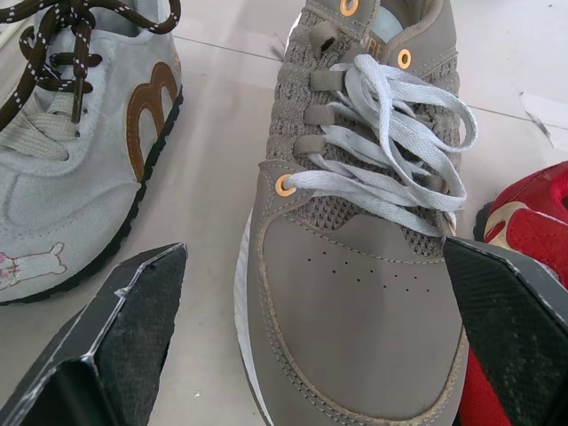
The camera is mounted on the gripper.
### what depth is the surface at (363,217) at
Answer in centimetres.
12.7 cm.

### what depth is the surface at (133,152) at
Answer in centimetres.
15.7 cm.

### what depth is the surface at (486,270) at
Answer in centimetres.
7.8 cm.

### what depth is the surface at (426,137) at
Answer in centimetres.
13.7 cm.

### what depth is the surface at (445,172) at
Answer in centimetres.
13.8 cm.

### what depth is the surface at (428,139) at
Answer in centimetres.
13.7 cm.

